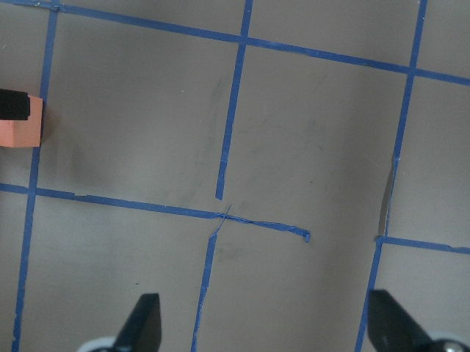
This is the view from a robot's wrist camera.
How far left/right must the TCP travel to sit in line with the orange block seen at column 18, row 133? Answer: Left 27.3 centimeters.
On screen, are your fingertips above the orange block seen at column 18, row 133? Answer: No.
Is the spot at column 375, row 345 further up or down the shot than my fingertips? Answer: Down.
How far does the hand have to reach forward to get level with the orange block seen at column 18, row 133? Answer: 25.5 centimeters.
